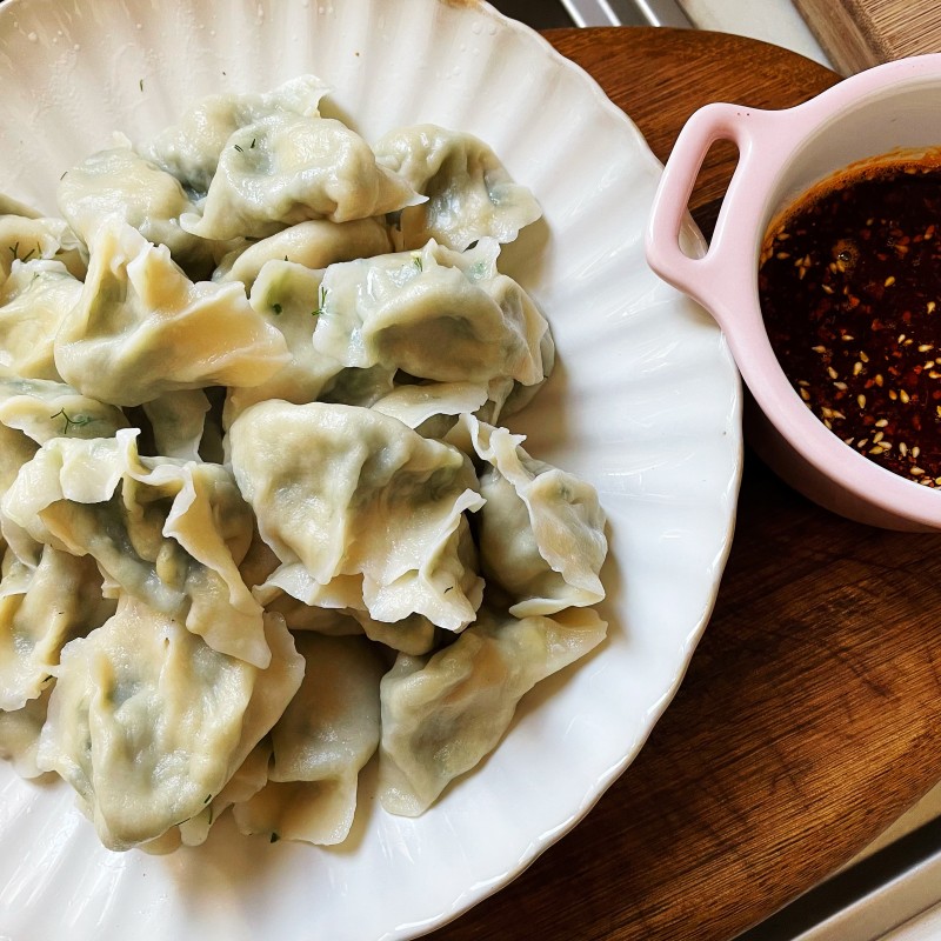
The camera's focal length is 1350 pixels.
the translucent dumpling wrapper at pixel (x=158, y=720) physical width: 5.2 cm
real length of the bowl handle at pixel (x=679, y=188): 4.9 cm
